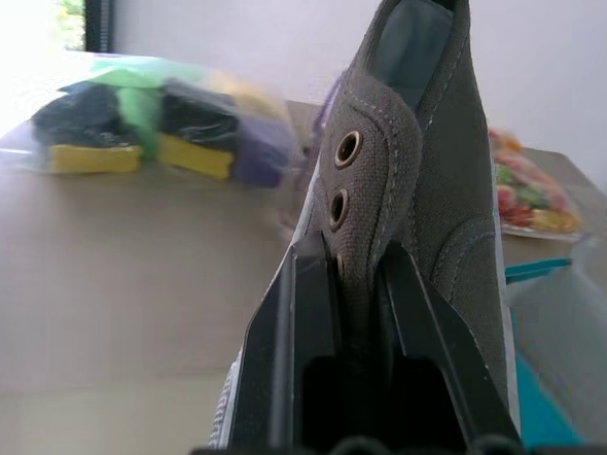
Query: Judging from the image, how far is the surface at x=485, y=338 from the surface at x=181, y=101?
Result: 12.4 in
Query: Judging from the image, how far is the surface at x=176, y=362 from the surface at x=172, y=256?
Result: 3.4 in
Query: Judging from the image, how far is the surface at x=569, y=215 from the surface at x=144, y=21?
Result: 26.1 in
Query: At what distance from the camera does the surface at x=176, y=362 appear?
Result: 9.9 in
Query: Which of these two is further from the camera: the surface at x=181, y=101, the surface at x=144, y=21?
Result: The surface at x=144, y=21
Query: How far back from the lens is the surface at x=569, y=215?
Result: 18.8 in
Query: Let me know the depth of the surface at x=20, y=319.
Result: 9.4 in
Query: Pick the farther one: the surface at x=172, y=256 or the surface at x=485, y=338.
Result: The surface at x=172, y=256
